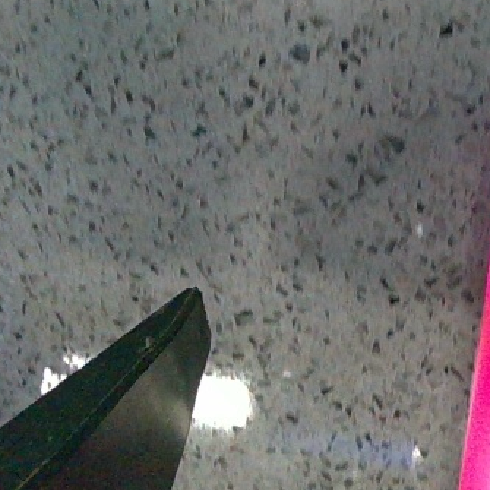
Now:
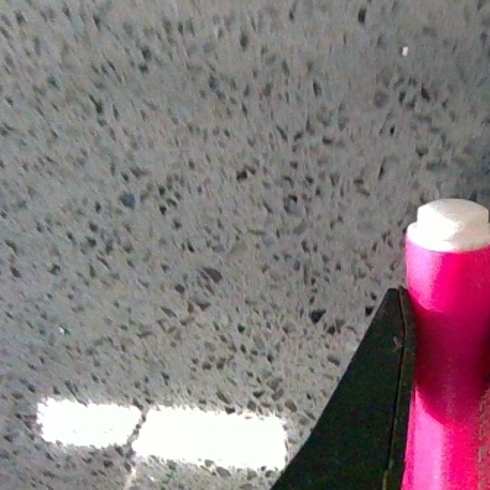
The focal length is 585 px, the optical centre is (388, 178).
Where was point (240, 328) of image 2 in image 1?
[422, 206]
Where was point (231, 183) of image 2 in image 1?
[435, 37]
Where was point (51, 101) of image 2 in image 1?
out of view
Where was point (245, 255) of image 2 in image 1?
[440, 122]
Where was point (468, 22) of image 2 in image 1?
out of view
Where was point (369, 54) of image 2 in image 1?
out of view
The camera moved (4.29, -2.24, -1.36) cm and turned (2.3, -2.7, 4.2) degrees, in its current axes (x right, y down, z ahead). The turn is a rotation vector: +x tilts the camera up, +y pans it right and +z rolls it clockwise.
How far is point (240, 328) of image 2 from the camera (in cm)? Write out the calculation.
Match in image 1: (422, 206)
Lens distortion: small
Corrected for the turn = (422, 206) rotated by (-2.3, 2.7, -4.2) degrees = (453, 226)
Parallax in x = 453 - 240 = 213 px
Pixels from centre = 453 - 388 = 65 px
Depth = (focal length * move right - pixels from centre * move ahead) / parallax = (585 * 4.29 - 65 * (-1.36)) / 213 = (2509.65 - (-88.4)) / 213 = 2598.05 / 213 = 12.2 cm
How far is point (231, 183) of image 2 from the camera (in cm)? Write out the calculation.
Match in image 1: (435, 37)
Lens distortion: small
Corrected for the turn = (435, 37) rotated by (-2.3, 2.7, -4.2) degrees = (453, 57)
Parallax in x = 453 - 231 = 222 px
Pixels from centre = 453 - 388 = 65 px
Depth = (focal length * move right - pixels from centre * move ahead) / parallax = (585 * 4.29 - 65 * (-1.36)) / 222 = (2509.65 - (-88.4)) / 222 = 2598.05 / 222 = 11.7 cm
